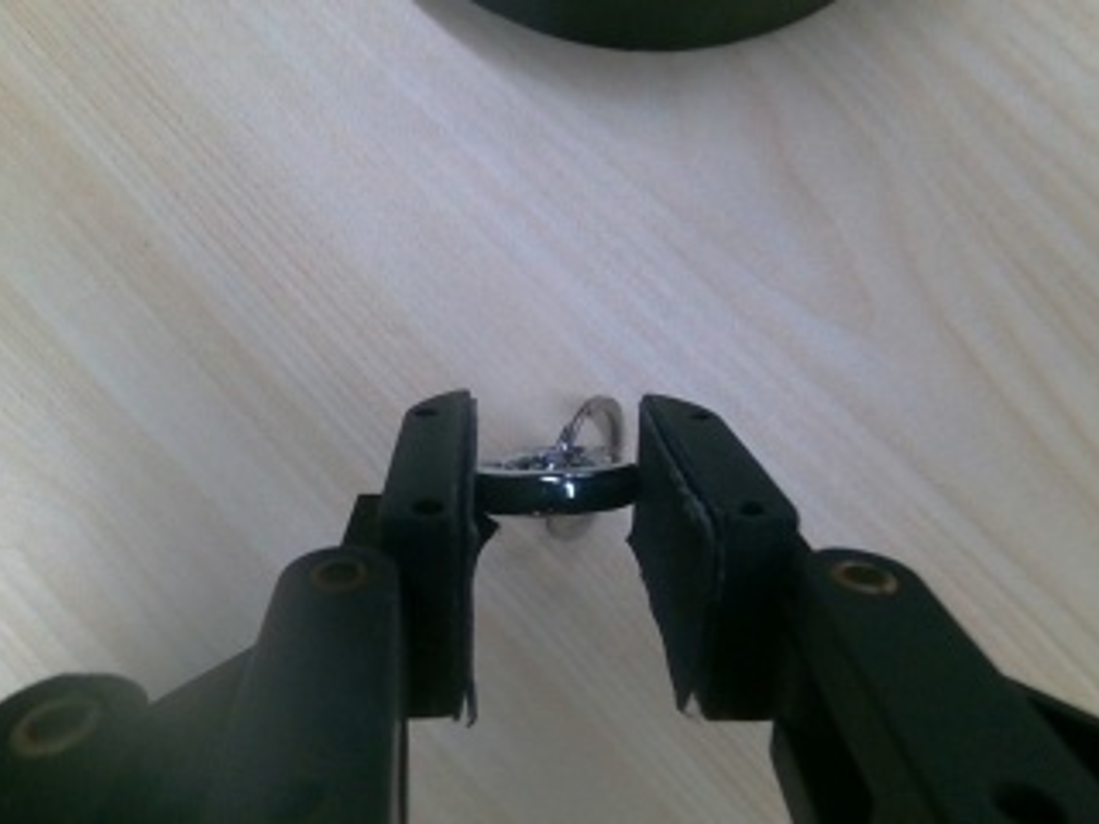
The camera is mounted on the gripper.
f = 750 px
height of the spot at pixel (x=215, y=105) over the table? 0.0 cm
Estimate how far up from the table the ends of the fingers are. 5.2 cm
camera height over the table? 16.4 cm
